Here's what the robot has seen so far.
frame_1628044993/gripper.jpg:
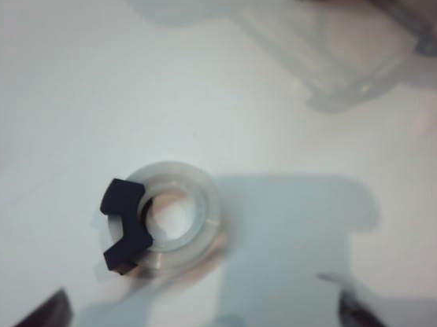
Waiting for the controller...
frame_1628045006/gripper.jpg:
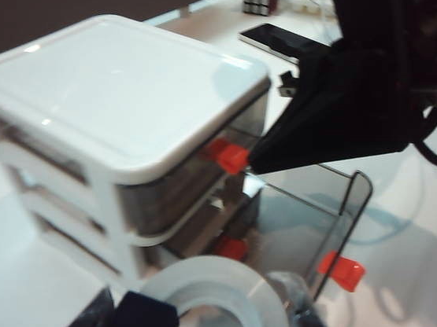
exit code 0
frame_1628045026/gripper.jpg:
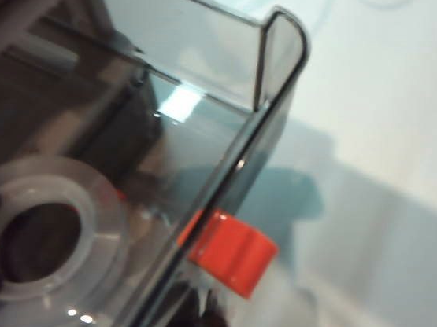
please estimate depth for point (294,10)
Looking through the camera, point (294,10) is about 24.8 cm away.

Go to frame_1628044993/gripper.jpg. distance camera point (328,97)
From the lens, point (328,97) is about 19.5 cm away.

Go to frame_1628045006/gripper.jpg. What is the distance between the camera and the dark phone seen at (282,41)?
The estimated depth of the dark phone seen at (282,41) from the camera is 60.5 cm.

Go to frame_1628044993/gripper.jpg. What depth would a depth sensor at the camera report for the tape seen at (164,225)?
The photo places the tape seen at (164,225) at a depth of 17.0 cm.

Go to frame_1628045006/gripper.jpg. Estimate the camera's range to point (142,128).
The camera sees point (142,128) at a depth of 19.0 cm.

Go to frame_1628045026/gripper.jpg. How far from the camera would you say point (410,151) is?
Point (410,151) has a depth from the camera of 19.3 cm.

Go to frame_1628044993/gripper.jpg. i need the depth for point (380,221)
Point (380,221) lies at roughly 16.4 cm from the camera.

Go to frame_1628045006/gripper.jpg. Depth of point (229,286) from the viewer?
The range from the camera to point (229,286) is 10.8 cm.

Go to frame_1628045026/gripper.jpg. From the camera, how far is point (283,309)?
Point (283,309) sits 15.8 cm from the camera.

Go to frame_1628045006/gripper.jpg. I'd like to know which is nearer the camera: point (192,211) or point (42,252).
Of point (192,211) and point (42,252), the camera is closer to point (192,211).

